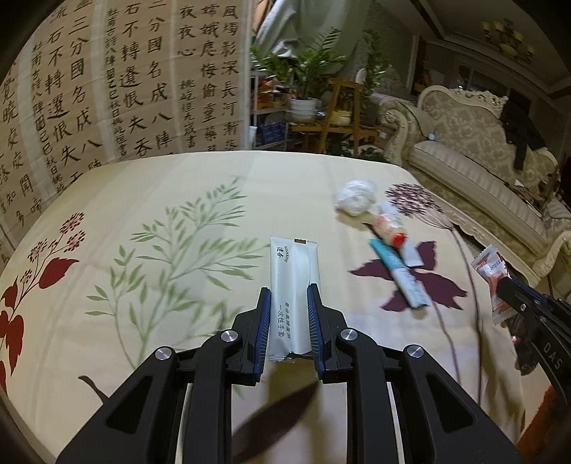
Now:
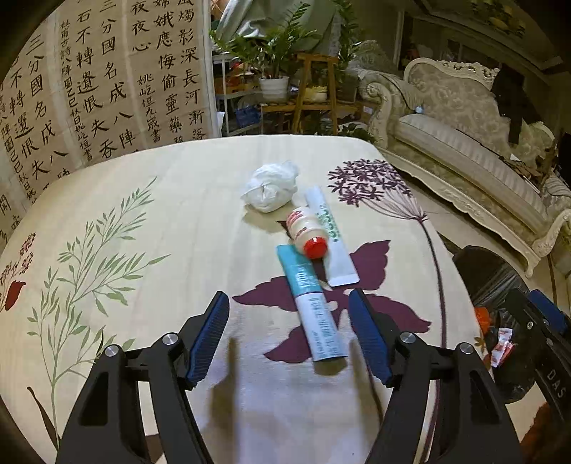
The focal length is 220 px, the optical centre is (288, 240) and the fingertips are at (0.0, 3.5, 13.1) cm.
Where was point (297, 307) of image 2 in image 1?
[393, 277]
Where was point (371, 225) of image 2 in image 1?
[421, 230]
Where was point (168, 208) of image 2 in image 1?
[267, 204]
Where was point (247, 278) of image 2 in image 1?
[355, 260]
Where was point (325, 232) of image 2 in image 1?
[403, 231]
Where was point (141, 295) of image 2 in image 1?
[267, 271]
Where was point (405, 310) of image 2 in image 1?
[450, 283]
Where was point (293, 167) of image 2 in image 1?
[372, 184]
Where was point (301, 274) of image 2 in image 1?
[392, 257]
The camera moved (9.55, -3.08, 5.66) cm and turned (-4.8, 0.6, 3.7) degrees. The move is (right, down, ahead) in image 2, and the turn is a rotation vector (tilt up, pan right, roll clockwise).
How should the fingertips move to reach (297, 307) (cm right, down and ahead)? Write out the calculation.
Same point in image 1: (393, 277)
Lens distortion: too large to triangulate
Depth ≈ 13.8 cm
Right of the camera ≈ 0.6 cm
Down from the camera ≈ 4.4 cm
From the fingertips = (right, down, depth) − fingertips = (0.6, 4.4, 13.8) − (0.0, 3.5, 13.1) = (0.6, 0.9, 0.7) cm
Between the fingers? maybe
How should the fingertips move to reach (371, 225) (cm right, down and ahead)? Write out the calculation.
Same point in image 1: (421, 230)
Lens distortion: too large to triangulate
Depth ≈ 19.4 cm
Right of the camera ≈ 7.7 cm
Down from the camera ≈ -1.4 cm
From the fingertips = (right, down, depth) − fingertips = (7.7, -1.4, 19.4) − (0.0, 3.5, 13.1) = (7.7, -4.9, 6.3) cm
Between the fingers? no
